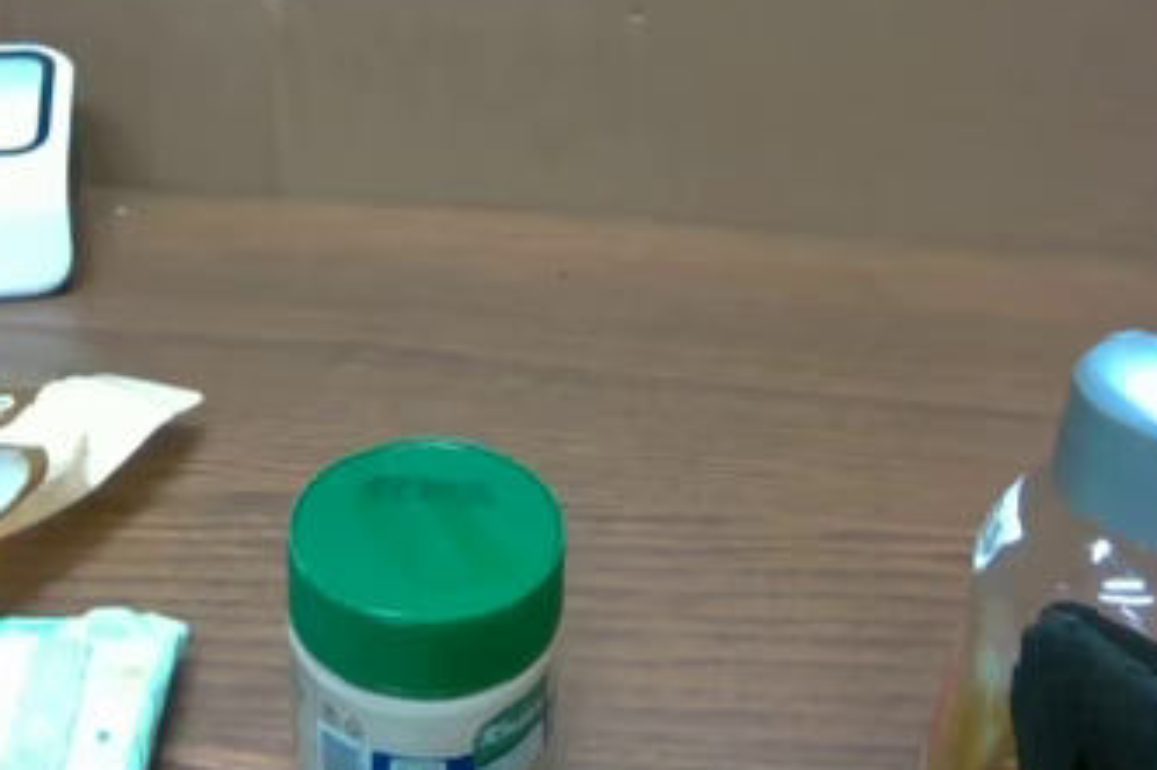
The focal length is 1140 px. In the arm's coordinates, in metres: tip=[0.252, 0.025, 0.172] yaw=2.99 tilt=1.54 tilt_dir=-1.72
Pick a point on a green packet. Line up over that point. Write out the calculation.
Green packet: pixel (22, 757)
Going straight down, the gripper lands: below the image
Gap right in the image ≈ -0.105 m
Gap up in the image ≈ 0.118 m
Image right, in the arm's axes = (cos(yaw), sin(yaw)) = (cos(2.99), sin(2.99)) = (-0.989, 0.151)
Image up, in the arm's axes = (-sin(yaw), cos(yaw)) = (-0.151, -0.989)
Move = gap right * image right + gap up * image up = -0.105 * (-0.989, 0.151) + 0.118 * (-0.151, -0.989) = (0.086, -0.133) m
Target = tip + move = (0.252, 0.025) + (0.086, -0.133) = (0.338, -0.108) m
Distance to move = sqrt(0.086^2 + (-0.133)^2) = 0.158 m
Lined up before moving (within 0.02 m)? 0.158 >= 0.02, so no
